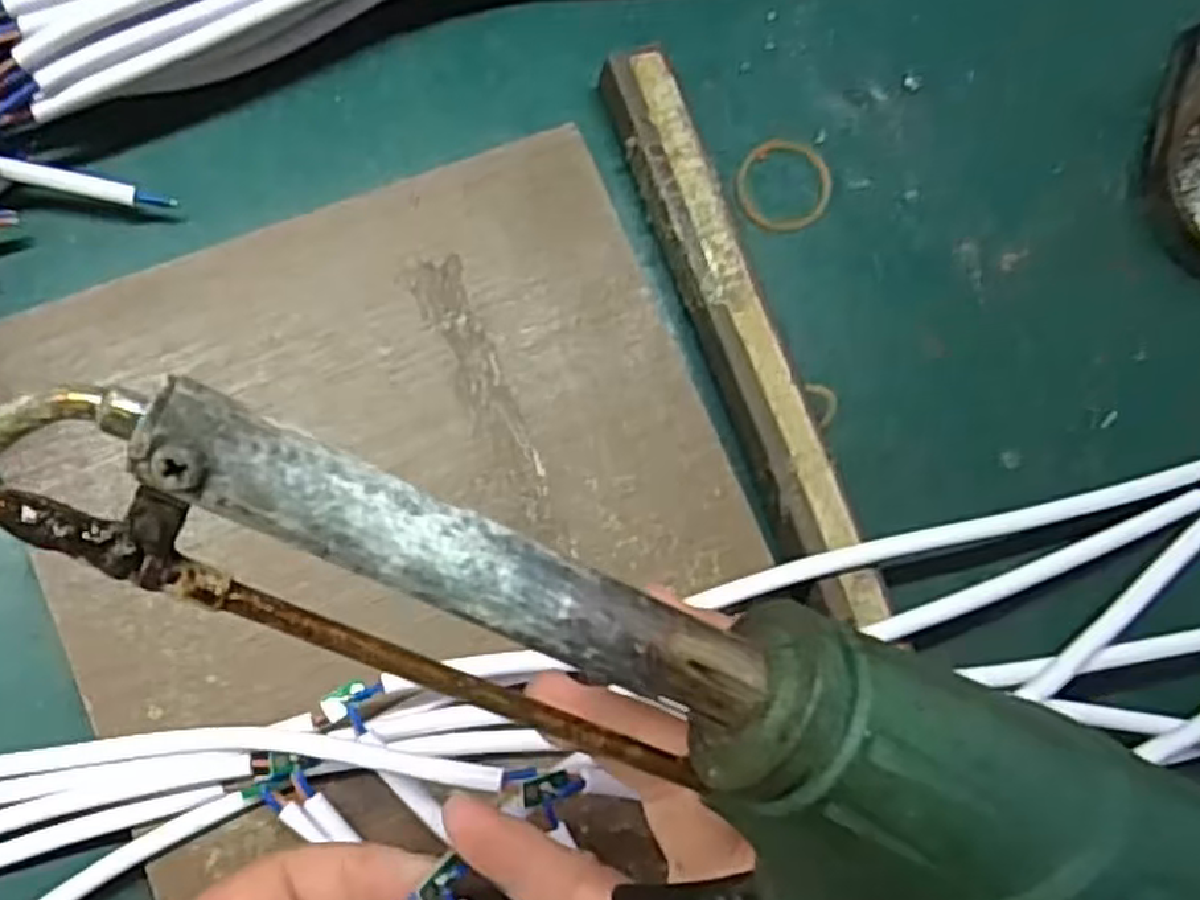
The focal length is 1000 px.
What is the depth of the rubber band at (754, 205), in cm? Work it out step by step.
Edge pixels: (733, 185), (834, 185)
Actual size: about 3.3 cm
Size in the image = 834 - 733 = 101 px
Distance = focal length * actual size / size in the image = 1000 * 3.3 / 101 = 32.7 cm
